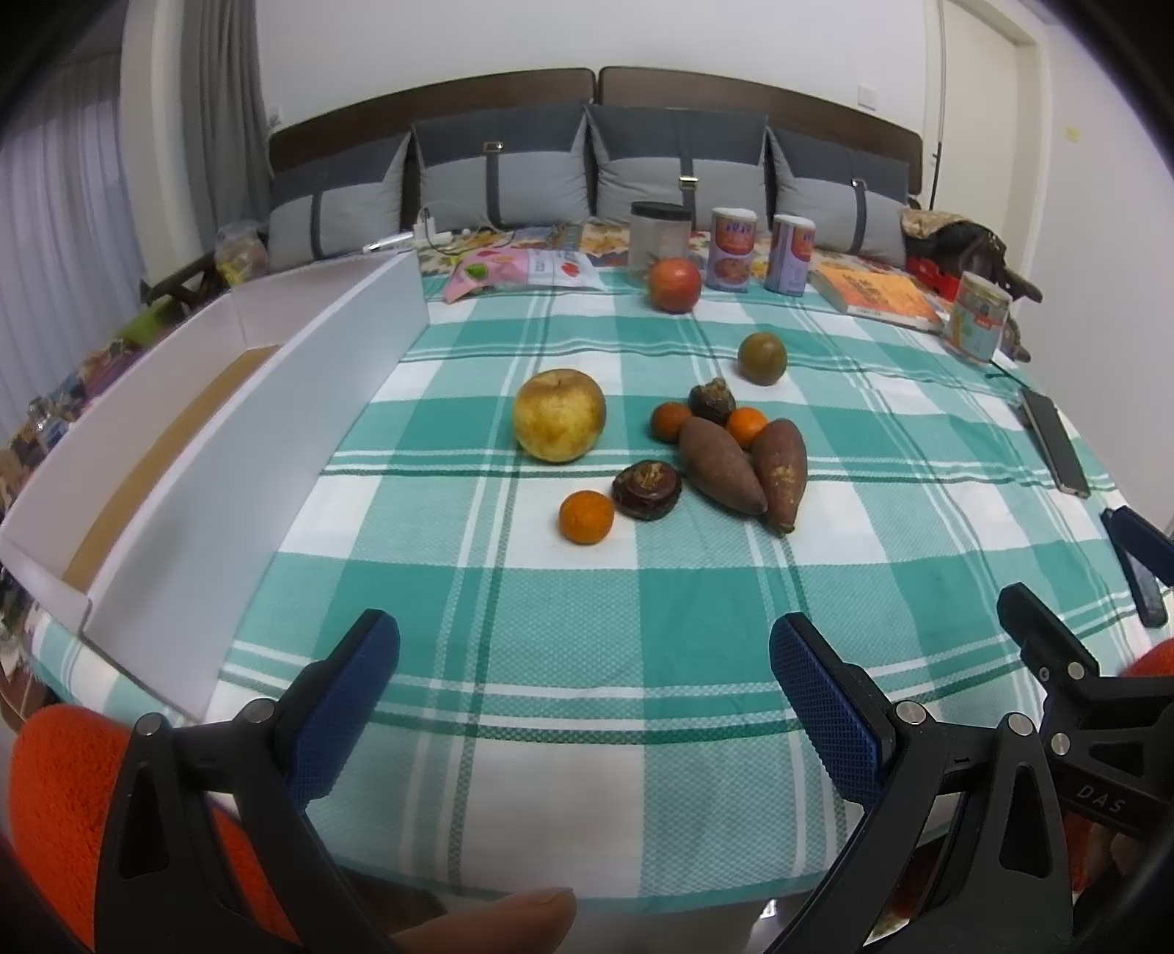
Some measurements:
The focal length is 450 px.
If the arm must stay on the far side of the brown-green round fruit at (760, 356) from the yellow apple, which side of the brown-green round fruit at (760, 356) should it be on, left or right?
Right.
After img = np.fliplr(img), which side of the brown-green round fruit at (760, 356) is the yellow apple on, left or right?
Right.
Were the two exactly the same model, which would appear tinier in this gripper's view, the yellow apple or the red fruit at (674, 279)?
The red fruit.
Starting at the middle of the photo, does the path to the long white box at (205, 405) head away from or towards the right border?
Away from.
